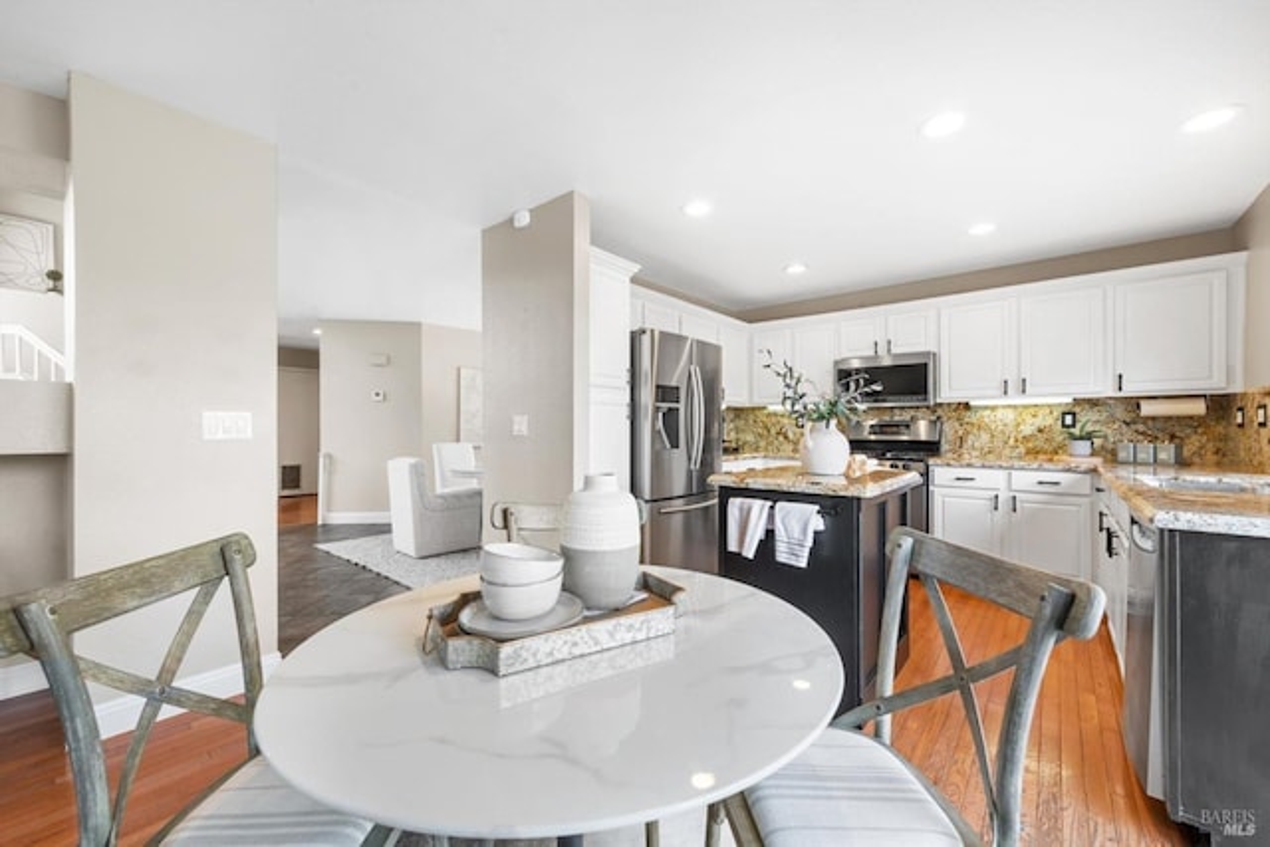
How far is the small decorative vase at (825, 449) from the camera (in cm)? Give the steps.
Endpoints: (826, 421), (827, 477)
Actual span ≈ 25.3 cm
Apparent span = √((827 − 826)² + (477 − 421)²) = 56 px
Focal length ≈ 530 px
Depth = focal length × actual span / apparent span = 530 × 25.3 / 56 = 239.4 cm
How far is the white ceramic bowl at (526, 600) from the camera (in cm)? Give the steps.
Endpoints: (480, 591), (562, 587)
Actual span ≈ 14.5 cm
Apparent span = √((562 − 480)² + (591 − 587)²) = 82 px
Depth = focal length × actual span / apparent span = 530 × 14.5 / 82 = 93.7 cm
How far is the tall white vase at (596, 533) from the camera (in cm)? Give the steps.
Endpoints: (600, 473), (600, 610)
Actual span ≈ 26.6 cm
Apparent span = 610 − 473 = 137 px
Depth = focal length × actual span / apparent span = 530 × 26.6 / 137 = 102.9 cm
